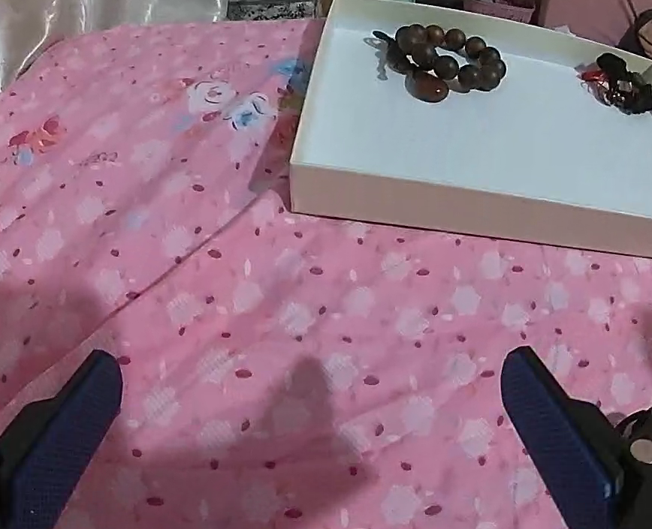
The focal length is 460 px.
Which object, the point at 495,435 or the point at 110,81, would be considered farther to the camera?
the point at 110,81

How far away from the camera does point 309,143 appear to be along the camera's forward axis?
0.906 feet

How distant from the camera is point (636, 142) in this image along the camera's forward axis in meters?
0.313

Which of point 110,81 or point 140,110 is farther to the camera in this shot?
point 110,81

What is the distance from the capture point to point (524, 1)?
3.518 ft

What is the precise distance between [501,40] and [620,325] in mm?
284

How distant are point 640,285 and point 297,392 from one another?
0.203 metres

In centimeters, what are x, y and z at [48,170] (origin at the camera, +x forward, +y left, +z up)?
(24.4, 17.0, 5.5)

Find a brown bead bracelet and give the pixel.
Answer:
(446, 64)

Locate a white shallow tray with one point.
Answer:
(527,202)

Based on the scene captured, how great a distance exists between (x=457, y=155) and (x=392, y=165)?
0.046 meters

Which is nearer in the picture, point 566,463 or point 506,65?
point 566,463

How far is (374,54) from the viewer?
1.164 feet

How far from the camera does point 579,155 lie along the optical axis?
0.294m

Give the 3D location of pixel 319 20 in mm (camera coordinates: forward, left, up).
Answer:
(389, 4, 225)

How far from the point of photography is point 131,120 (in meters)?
0.275

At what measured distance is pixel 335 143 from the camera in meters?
0.281

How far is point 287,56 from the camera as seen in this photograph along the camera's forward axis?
33.5 centimetres

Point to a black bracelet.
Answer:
(621, 87)

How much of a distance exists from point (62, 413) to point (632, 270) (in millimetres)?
283
